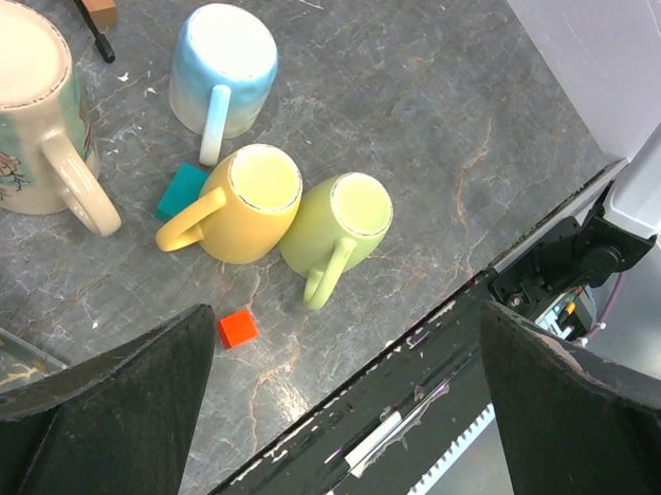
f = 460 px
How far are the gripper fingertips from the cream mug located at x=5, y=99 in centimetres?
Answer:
23.2
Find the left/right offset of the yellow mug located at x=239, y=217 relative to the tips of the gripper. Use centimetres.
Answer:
7.9 to the left
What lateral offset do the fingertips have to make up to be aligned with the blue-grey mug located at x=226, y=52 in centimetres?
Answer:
9.7 to the left
